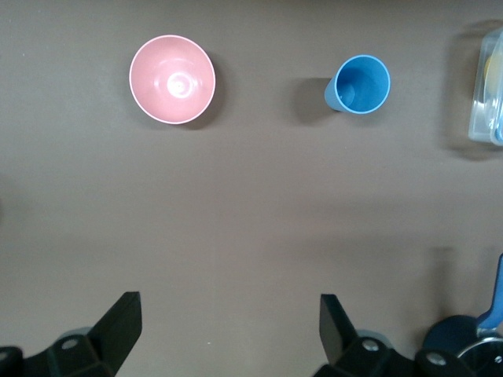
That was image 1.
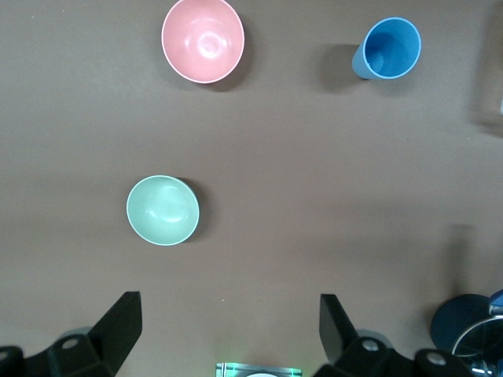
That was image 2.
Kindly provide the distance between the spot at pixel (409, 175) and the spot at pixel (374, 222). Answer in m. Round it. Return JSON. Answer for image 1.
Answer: {"answer_m": 0.11}
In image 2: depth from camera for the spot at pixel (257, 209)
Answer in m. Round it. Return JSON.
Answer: {"answer_m": 0.61}
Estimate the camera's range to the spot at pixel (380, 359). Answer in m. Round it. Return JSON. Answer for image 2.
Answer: {"answer_m": 0.10}
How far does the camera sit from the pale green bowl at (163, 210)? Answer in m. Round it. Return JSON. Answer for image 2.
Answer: {"answer_m": 0.61}
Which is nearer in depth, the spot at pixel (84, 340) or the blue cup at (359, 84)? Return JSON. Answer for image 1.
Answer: {"answer": "spot at pixel (84, 340)"}
